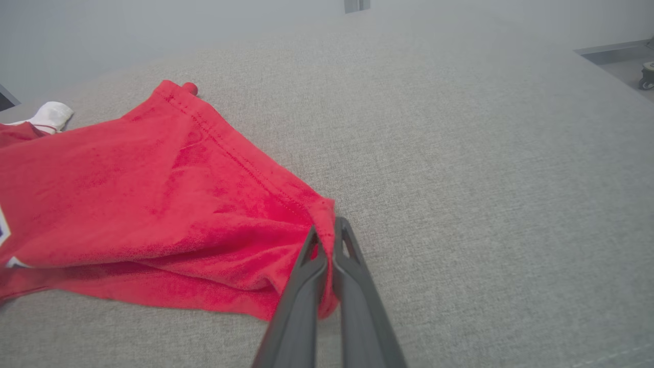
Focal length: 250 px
As far as I can tell, the garment located at (127, 194) is 16.2 cm from the camera.
The camera is separated from pixel (63, 341) by 12.9 cm.
Pixel (255, 271) has a depth from the camera of 12.4 cm.
Between pixel (130, 86) and pixel (524, 199), the one closer to the camera is pixel (524, 199).
From where the picture was taken, pixel (55, 78) is about 65.0 cm away.
